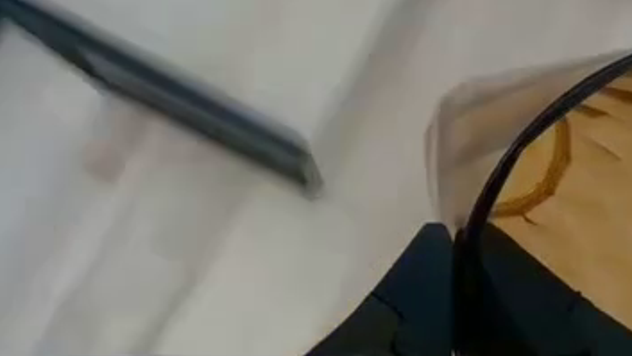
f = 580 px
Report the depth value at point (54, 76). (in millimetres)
476 mm.
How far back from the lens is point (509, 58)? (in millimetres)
460 mm.
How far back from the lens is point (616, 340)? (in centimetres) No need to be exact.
6 cm.
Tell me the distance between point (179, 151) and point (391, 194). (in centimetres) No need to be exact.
16 cm.
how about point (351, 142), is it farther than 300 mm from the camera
Yes.
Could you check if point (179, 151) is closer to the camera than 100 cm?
Yes.
